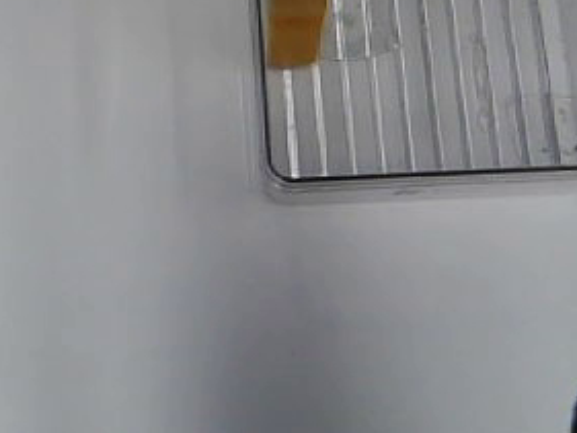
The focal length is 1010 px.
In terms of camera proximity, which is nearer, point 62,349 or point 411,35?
point 62,349

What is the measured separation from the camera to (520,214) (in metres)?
0.396

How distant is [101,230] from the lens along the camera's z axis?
37.3cm

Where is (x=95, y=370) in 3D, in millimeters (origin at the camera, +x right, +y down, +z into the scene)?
(-69, 56, 361)

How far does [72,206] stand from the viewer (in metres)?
0.374

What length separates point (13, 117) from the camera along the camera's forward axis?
37.9 cm

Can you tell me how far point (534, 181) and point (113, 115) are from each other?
0.161 m

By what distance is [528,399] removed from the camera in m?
0.380

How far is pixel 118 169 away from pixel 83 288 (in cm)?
4.7

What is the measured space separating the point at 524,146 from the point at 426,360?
0.092m

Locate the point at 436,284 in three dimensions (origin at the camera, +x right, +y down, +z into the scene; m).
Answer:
(0.054, 0.025, 0.385)

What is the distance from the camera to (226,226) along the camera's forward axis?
38.0 centimetres

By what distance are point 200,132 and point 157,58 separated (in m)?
0.035

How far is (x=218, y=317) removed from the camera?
372mm

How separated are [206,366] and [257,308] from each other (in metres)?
0.028

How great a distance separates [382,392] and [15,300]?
0.137 m

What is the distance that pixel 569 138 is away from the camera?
406 mm

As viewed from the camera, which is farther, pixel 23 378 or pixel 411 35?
pixel 411 35

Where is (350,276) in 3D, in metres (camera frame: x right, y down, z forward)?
(0.022, 0.022, 0.382)

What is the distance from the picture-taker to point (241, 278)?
1.234ft
